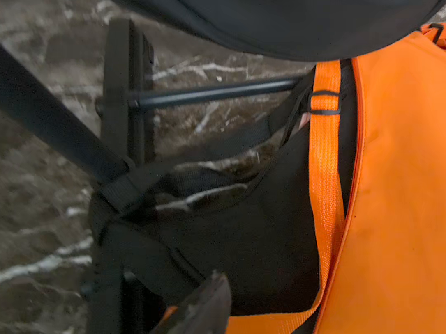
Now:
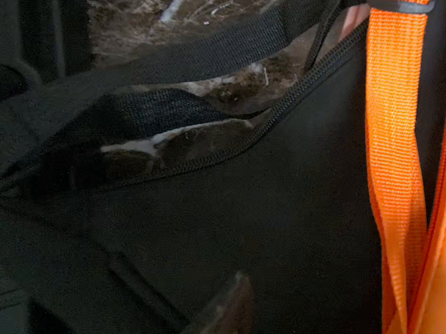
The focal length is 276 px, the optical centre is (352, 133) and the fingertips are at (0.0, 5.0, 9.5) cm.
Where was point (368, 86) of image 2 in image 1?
[310, 152]
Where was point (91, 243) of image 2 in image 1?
[161, 243]
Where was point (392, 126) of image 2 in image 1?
[324, 171]
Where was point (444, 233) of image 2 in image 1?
[349, 222]
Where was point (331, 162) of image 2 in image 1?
[292, 196]
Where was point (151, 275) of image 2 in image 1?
[192, 259]
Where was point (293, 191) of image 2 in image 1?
[272, 214]
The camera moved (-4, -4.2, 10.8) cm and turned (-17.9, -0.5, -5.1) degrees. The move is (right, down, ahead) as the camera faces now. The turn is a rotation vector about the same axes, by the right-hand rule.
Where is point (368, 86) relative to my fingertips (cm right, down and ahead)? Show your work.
Same point in image 1: (310, 152)
Lens distortion: small
Corrected for the turn = (310, 152) rotated by (17.9, 0.5, 5.1) degrees = (314, 61)
Disparity in x = 314 − 368 = -54 px
Pixels from centre = 314 − 352 = -38 px
Depth = (focal length × move right − pixels from centre × move ahead) / disparity = (276 × (-4) − (-38) × 10.8) / (-54) = (-1104 − (-410.4)) / (-54) = -693.6 / (-54) = 12.8 cm
Right of the camera ≈ 0.7 cm
Down from the camera ≈ -2.0 cm
Offset = (right, down, depth) − fingertips = (0.7, -2.0, 12.8) − (0.0, 5.0, 9.5) = (0.7, -7.0, 3.3) cm
Would the fingertips close on that exact spot? no
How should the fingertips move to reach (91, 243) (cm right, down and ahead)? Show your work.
Same point in image 1: (161, 243)
Lens distortion: small
Corrected for the turn = (161, 243) rotated by (17.9, 0.5, 5.1) degrees = (171, 135)
Disparity in y = 135 − 243 = -108 px
Pixels from centre = 135 − 133 = 2 px
Depth = (focal length × move down − pixels from centre × move ahead) / disparity = (276 × (-4.2) − 2 × 10.8) / (-108) = (-1159.2 − 21.6) / (-108) = -1180.8 / (-108) = 10.9 cm
Right of the camera ≈ -10.3 cm
Down from the camera ≈ 4.1 cm
Offset = (right, down, depth) − fingertips = (-10.3, 4.1, 10.9) − (0.0, 5.0, 9.5) = (-10.3, -0.9, 1.4) cm
Would the fingertips close on that exact spot? no
